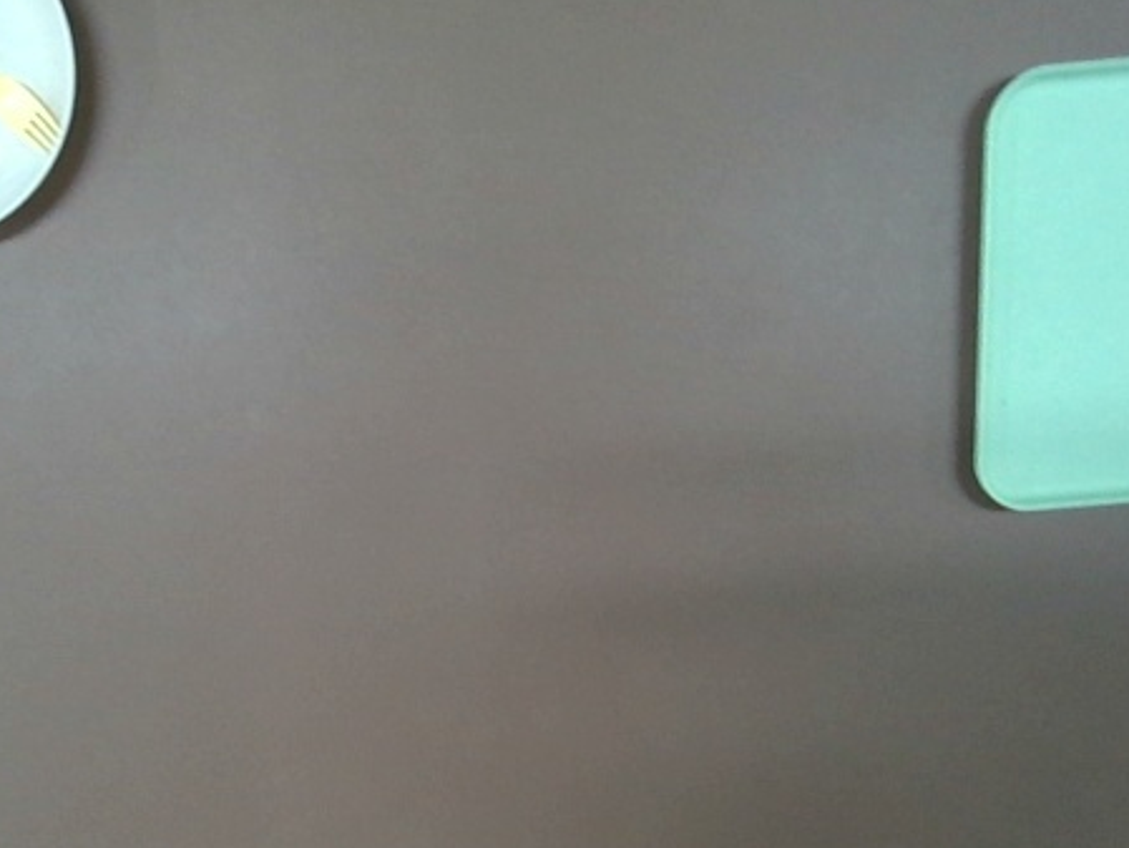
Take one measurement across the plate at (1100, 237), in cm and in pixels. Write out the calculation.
Actual size ≈ 26.7 cm
Opposite edges: (1097, 64), (1097, 504)
Apparent size = 504 − 64 = 440 px
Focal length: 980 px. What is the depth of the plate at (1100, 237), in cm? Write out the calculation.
Distance = focal length × actual size ÷ apparent size = 980 × 26.7 ÷ 440 = 59.5 cm
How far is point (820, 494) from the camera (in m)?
0.631
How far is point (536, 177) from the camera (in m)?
0.596
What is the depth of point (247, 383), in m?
0.620
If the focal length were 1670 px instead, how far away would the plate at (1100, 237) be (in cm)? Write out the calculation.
Distance = focal length × actual size ÷ apparent size = 1670 × 26.7 ÷ 440 = 101.3 cm
